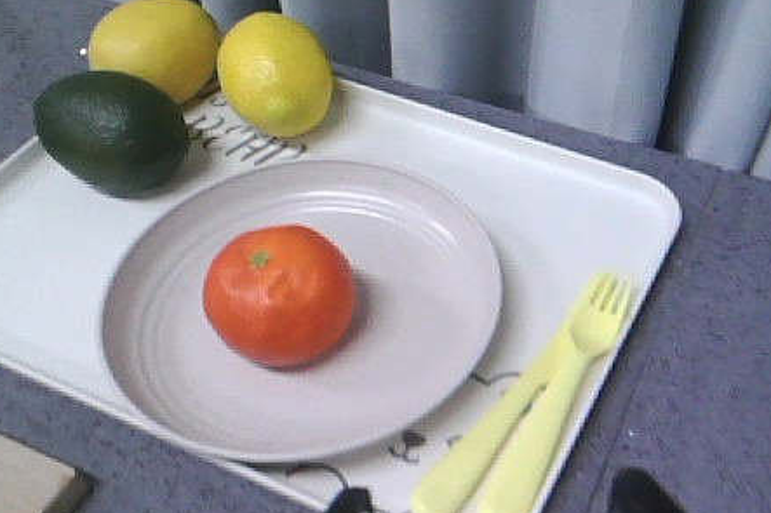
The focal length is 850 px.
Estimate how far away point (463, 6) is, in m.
0.509
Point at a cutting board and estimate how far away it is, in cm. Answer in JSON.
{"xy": [6, 494], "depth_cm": 37.9}
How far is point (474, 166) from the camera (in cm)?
54.1
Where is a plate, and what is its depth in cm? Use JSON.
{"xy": [423, 258], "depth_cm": 49.1}
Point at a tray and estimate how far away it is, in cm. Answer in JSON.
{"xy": [32, 242], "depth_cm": 50.2}
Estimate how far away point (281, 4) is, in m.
0.587
